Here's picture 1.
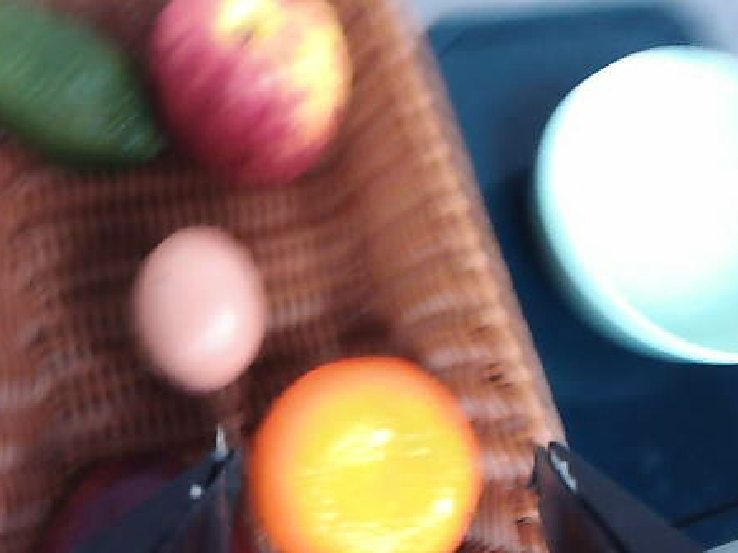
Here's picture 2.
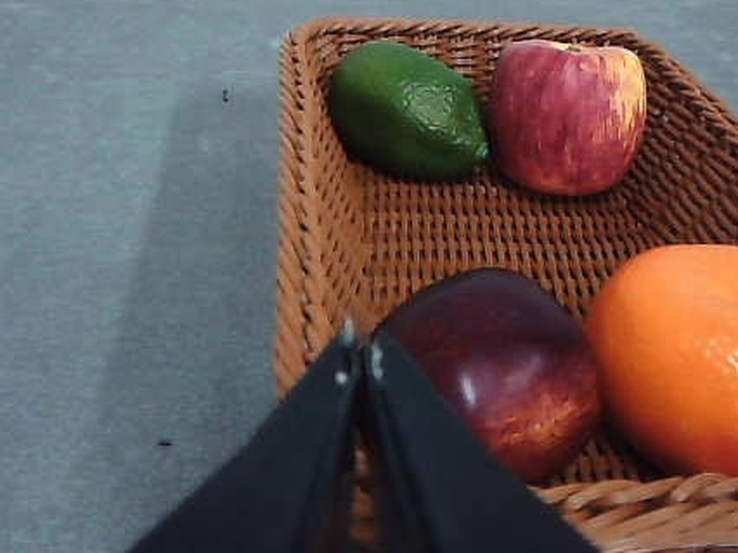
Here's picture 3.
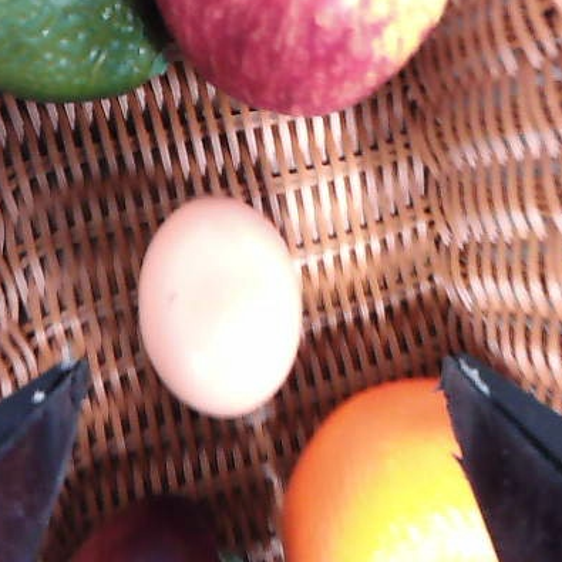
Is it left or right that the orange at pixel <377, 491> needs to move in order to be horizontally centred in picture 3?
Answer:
Left.
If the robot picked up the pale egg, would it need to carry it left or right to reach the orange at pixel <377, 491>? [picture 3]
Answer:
Right.
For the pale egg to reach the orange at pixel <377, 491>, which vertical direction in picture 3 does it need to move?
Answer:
Down.
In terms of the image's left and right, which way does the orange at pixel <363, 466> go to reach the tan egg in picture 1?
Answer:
Left.
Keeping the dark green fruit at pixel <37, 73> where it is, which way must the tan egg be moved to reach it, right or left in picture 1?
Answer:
Left.
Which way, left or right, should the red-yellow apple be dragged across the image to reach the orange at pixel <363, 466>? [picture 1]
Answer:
Right.
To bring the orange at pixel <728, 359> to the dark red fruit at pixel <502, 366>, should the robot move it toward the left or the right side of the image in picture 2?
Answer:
Left.
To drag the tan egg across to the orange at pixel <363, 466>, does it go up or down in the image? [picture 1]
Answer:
Down.
